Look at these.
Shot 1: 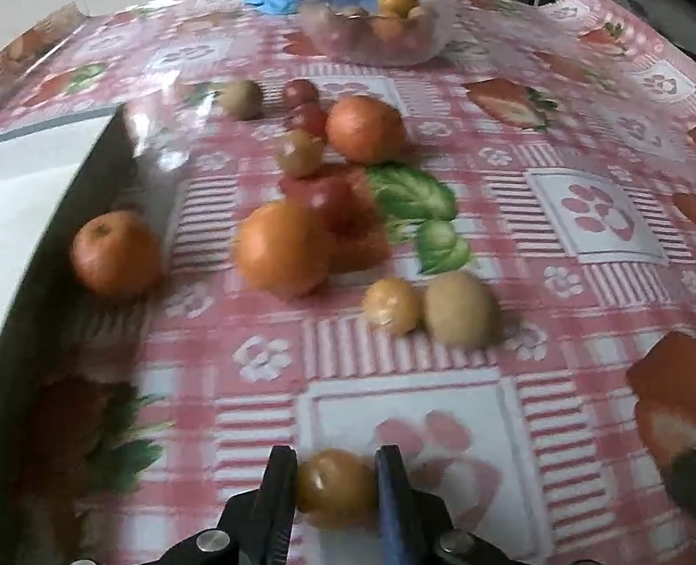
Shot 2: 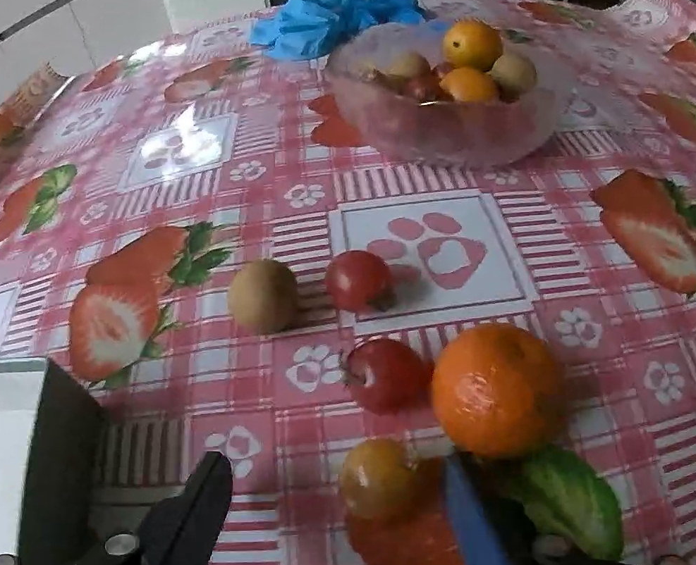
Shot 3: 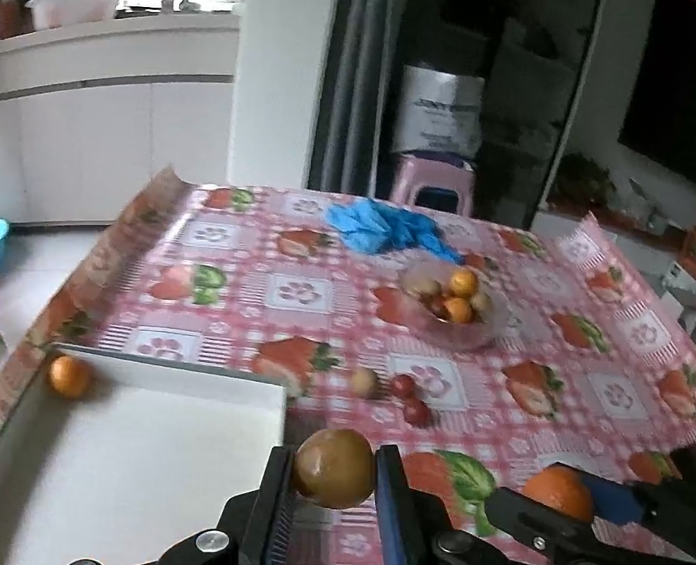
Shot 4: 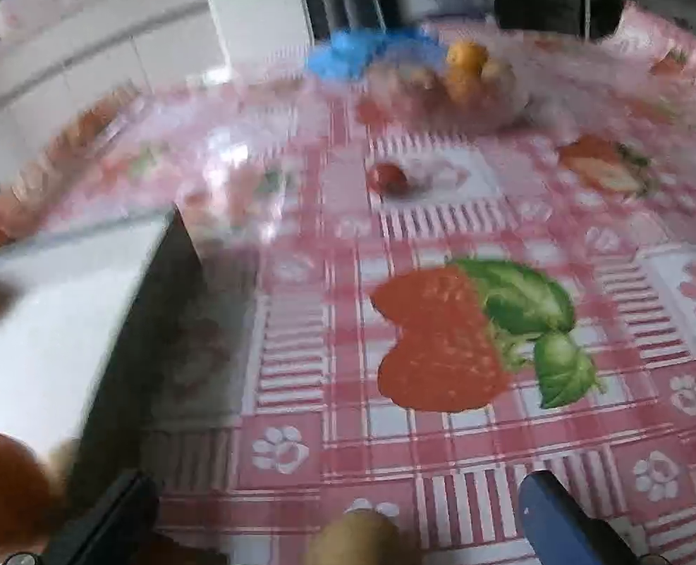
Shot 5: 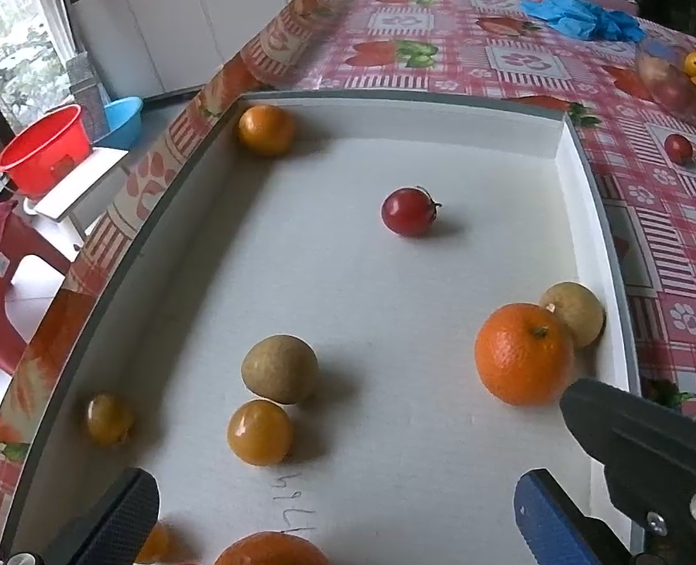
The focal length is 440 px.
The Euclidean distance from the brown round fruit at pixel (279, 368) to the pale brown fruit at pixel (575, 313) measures 11.3 centimeters.
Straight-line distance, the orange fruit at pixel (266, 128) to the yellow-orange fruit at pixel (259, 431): 18.7 centimeters.
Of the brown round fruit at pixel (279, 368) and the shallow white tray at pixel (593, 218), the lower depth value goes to the brown round fruit.
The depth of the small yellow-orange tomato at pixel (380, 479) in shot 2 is 10.4 centimeters.
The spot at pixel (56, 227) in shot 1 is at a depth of 15.1 centimeters.
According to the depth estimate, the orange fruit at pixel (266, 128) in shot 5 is 25.3 centimeters from the camera.
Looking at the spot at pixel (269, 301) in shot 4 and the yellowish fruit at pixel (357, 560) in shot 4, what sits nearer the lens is the yellowish fruit at pixel (357, 560) in shot 4.
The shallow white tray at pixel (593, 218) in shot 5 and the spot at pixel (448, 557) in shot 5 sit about 15.7 centimeters from each other.
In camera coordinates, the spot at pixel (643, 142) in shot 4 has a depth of 27.4 centimeters.
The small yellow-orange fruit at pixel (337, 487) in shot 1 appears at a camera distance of 10.3 centimeters.
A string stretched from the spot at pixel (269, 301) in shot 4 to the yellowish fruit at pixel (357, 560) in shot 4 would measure 12.6 centimeters.
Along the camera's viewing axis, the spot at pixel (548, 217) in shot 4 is 21.4 centimeters out.
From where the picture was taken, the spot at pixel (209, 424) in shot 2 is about 13.7 centimeters away.
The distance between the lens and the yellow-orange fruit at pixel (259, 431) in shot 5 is 13.6 centimeters.
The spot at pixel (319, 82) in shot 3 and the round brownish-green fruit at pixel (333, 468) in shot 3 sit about 135.8 centimeters from each other.
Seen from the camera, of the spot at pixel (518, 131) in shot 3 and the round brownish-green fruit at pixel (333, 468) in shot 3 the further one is the spot at pixel (518, 131) in shot 3.
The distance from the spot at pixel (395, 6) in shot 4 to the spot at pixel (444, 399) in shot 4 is 134.9 centimeters.
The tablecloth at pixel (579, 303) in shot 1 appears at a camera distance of 17.1 centimeters.
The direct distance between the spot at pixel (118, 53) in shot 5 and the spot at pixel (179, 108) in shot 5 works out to 37.3 centimeters.
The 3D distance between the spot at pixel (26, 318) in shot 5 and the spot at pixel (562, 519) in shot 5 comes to 133.3 centimeters.
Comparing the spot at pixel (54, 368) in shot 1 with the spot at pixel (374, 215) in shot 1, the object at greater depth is the spot at pixel (374, 215) in shot 1.
